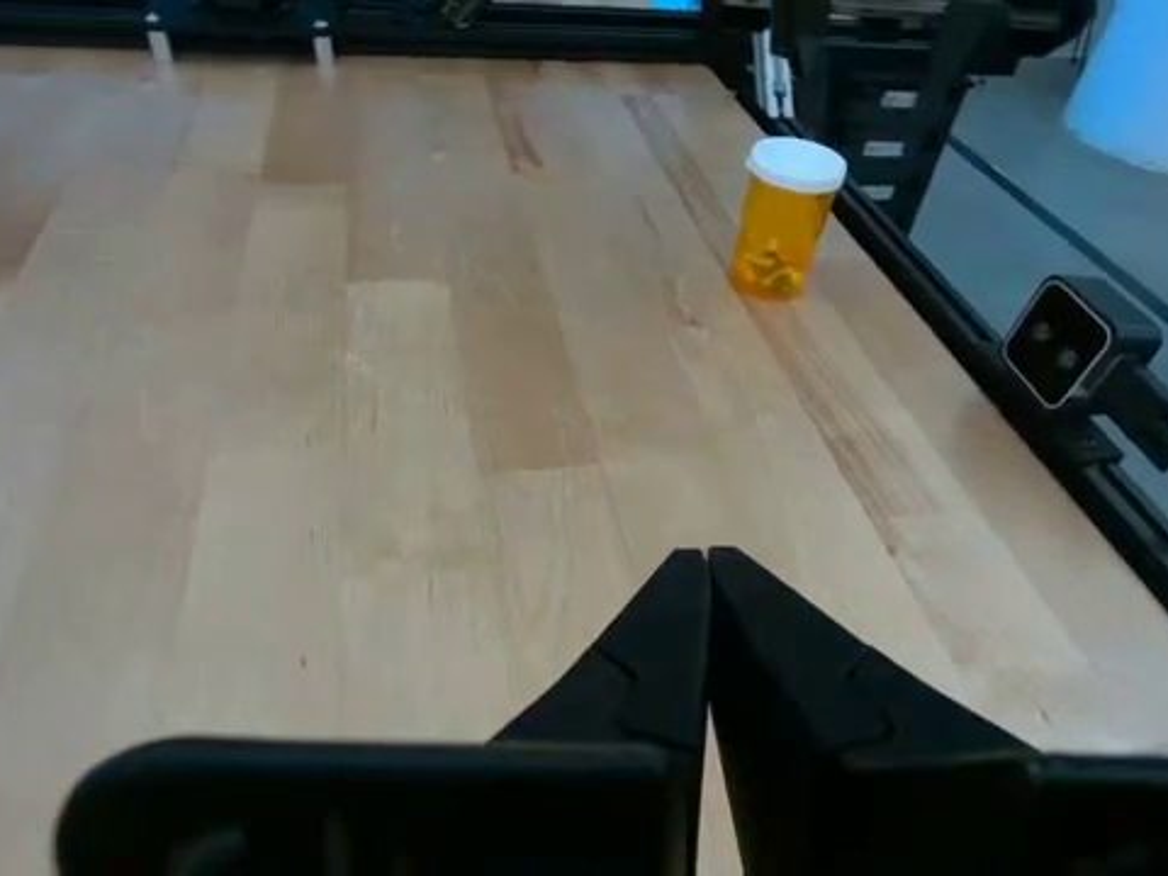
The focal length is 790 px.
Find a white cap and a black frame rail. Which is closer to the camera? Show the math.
White cap: pixel (792, 161), depth ~ 36.4 cm
Black frame rail: pixel (375, 37), depth ~ 57.3 cm
Compare the depths: 36.4 < 57.3
Answer: white cap
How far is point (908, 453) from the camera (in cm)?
32.6
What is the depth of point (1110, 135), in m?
2.942
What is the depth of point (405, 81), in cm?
55.2
